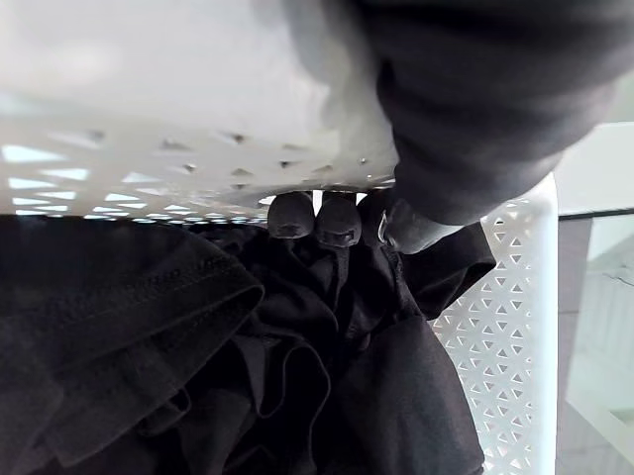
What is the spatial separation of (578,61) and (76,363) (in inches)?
5.03

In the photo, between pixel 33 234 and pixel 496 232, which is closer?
pixel 33 234

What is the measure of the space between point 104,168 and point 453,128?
8.2 cm

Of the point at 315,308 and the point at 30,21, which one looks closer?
the point at 30,21

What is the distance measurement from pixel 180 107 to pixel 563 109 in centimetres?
6.1

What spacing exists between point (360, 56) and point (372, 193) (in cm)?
6.6

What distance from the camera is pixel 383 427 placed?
134 millimetres

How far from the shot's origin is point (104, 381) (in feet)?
0.292

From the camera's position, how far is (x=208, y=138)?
6.5cm

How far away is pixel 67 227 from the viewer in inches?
4.24

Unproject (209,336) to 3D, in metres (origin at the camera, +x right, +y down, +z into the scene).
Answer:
(-0.043, 0.034, 0.113)

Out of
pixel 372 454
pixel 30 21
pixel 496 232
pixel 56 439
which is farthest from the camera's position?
pixel 496 232

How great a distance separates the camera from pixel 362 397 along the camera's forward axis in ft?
0.464

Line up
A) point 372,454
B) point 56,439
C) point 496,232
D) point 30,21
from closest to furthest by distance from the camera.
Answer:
point 30,21 → point 56,439 → point 372,454 → point 496,232

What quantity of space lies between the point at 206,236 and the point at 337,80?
12.0 centimetres

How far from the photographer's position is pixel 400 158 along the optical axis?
0.226ft

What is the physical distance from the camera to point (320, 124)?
0.065 m

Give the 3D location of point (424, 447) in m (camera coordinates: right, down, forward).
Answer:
(0.046, 0.090, 0.133)

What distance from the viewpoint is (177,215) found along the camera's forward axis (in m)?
0.136

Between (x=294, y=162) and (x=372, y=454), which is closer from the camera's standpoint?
(x=294, y=162)

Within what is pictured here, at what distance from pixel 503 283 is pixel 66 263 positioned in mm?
221

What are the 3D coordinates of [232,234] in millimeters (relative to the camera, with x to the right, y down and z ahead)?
(-49, -7, 162)

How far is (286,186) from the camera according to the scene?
0.340 ft
